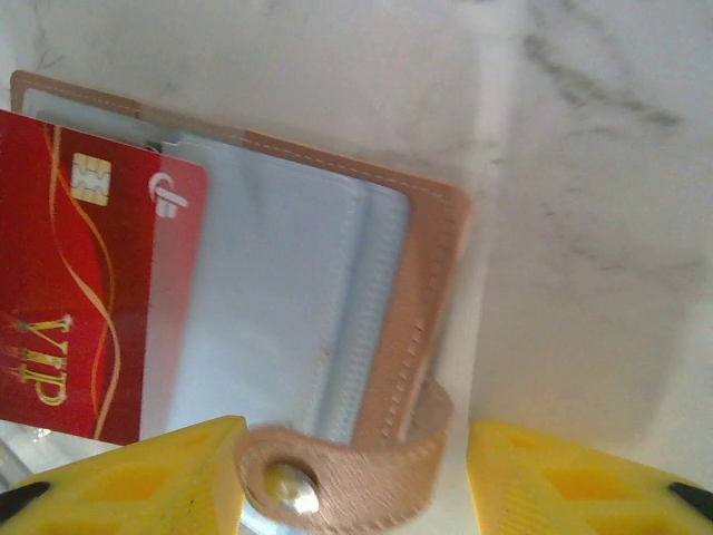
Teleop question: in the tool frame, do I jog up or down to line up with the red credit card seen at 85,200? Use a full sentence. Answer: For pointing at the red credit card seen at 85,200, the required vertical shift in gripper coordinates is up.
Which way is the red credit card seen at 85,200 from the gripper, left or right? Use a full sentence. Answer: To center on the red credit card seen at 85,200, the arm must translate left.
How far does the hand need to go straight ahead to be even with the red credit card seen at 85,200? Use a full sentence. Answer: The axial distance from the jaws to the red credit card seen at 85,200 is 3.2 cm.
